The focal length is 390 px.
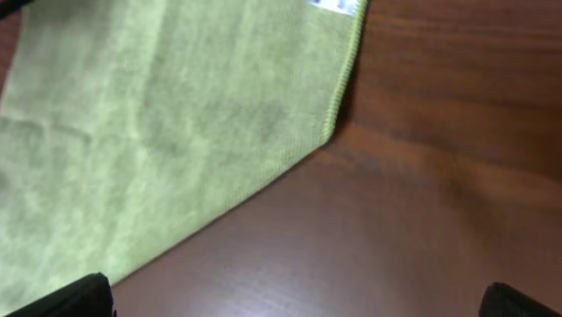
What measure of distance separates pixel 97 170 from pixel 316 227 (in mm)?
169

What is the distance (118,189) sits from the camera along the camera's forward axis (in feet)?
0.889

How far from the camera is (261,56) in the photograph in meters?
0.243

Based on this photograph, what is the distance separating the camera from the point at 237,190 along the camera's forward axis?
0.234 meters

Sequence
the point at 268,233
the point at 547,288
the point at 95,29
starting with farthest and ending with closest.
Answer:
the point at 95,29 → the point at 268,233 → the point at 547,288

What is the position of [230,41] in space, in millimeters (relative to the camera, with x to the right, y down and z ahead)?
(-33, -76, 255)

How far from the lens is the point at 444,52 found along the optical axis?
20.1 centimetres

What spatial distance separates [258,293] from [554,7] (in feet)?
0.696

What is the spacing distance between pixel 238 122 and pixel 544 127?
163 mm

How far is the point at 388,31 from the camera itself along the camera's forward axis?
0.709 feet

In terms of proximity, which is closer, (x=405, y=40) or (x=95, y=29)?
(x=405, y=40)

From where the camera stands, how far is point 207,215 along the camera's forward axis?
23.9 centimetres

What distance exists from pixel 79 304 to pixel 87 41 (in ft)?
0.933

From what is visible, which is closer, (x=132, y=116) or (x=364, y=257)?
(x=364, y=257)

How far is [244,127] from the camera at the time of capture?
23.9cm

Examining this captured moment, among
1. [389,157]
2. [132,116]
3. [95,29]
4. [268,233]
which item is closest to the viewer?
[389,157]

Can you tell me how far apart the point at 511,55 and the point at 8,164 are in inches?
14.65

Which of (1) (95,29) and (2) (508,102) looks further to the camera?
(1) (95,29)

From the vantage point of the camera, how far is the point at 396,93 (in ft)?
0.682

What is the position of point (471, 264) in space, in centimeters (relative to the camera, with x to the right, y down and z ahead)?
(9.1, 5.1, 17.9)

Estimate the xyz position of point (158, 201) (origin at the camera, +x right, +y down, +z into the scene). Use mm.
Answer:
(-80, 28, 255)

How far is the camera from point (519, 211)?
17.5 centimetres

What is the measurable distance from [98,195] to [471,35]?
0.258m
